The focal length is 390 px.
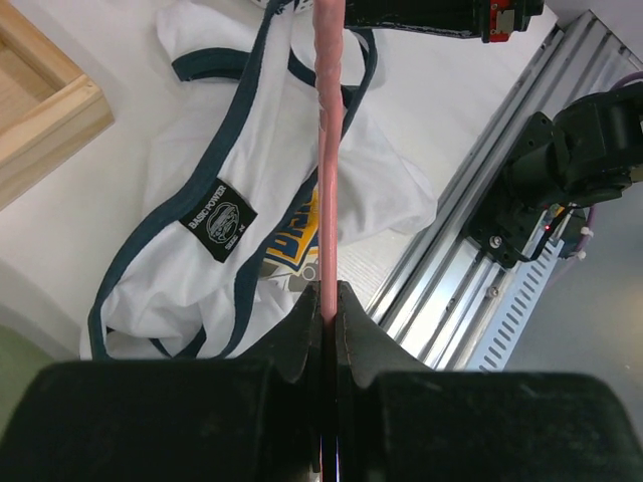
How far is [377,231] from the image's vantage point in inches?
13.80

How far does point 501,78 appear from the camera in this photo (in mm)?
478

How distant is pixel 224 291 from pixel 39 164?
0.180 m

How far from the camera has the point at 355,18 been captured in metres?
0.208

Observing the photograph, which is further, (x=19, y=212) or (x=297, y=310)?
(x=19, y=212)

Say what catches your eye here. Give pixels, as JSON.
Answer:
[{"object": "hanger", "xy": [331, 141]}]

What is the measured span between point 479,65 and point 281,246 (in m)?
0.363

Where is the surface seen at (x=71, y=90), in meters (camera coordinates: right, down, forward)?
(-0.181, -0.107, 0.276)

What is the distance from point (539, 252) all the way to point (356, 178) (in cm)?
22.4

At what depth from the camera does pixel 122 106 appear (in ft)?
1.099

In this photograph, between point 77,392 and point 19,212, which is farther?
point 19,212

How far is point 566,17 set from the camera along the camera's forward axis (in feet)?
1.800

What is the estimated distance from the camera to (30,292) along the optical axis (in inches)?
11.46

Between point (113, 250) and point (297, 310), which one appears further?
point (113, 250)

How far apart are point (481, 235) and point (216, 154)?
29.2cm

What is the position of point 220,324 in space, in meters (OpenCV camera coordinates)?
(-0.069, 0.054, 0.257)

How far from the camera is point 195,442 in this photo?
0.030 metres

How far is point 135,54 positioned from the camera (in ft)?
1.136
